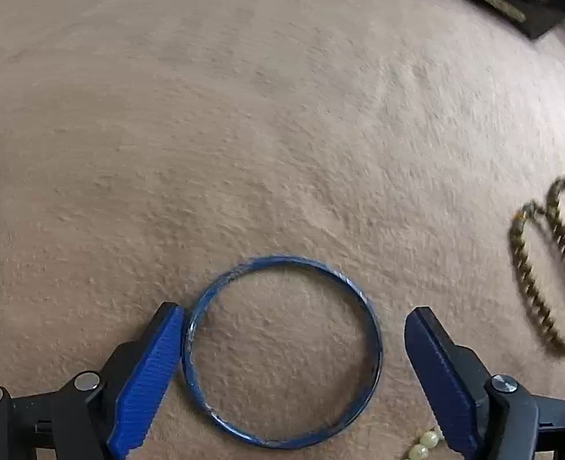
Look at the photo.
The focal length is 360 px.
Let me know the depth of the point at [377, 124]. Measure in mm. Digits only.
155
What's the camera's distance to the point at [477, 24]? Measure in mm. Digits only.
210
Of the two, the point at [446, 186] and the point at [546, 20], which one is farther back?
point at [546, 20]
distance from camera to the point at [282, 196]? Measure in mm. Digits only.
135
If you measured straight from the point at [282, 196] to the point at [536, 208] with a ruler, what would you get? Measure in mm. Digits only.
144
